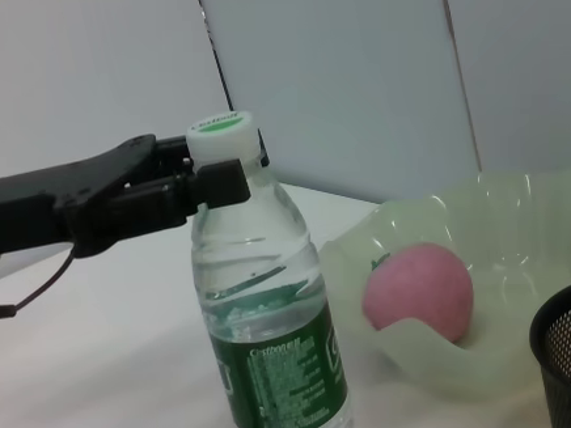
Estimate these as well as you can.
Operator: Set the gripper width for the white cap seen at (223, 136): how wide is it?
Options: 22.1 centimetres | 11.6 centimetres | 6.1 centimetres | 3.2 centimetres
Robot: 3.2 centimetres
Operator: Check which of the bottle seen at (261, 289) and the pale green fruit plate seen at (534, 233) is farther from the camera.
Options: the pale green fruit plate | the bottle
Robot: the pale green fruit plate
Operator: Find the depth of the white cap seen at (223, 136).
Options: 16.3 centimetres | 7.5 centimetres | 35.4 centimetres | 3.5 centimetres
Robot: 35.4 centimetres
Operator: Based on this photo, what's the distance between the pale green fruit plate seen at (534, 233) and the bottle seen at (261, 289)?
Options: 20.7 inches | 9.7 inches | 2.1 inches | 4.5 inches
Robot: 9.7 inches
